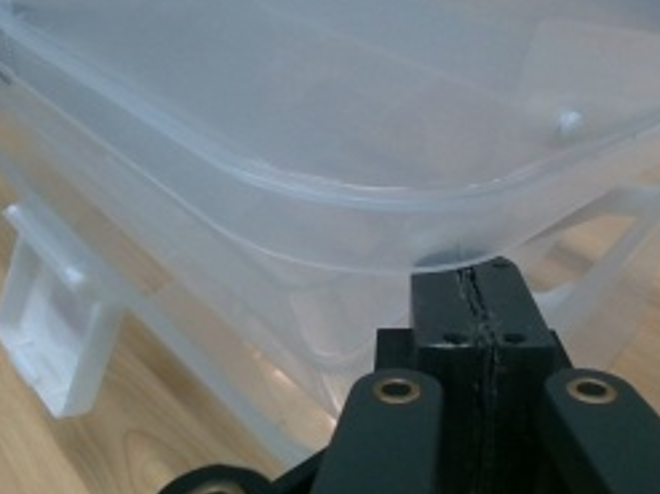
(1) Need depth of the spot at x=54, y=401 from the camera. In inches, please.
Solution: Maybe 8.7 inches.
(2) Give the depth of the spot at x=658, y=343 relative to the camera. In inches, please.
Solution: The depth is 9.5 inches.
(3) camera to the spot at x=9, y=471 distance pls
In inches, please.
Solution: Around 10.6 inches.
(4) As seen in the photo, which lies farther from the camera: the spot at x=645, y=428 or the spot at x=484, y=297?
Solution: The spot at x=484, y=297.
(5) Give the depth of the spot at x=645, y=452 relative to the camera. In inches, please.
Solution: About 2.3 inches from the camera.
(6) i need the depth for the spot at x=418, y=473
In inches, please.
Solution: Approximately 2.3 inches.
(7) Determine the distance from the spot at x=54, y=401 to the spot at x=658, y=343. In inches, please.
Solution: Close to 9.6 inches.
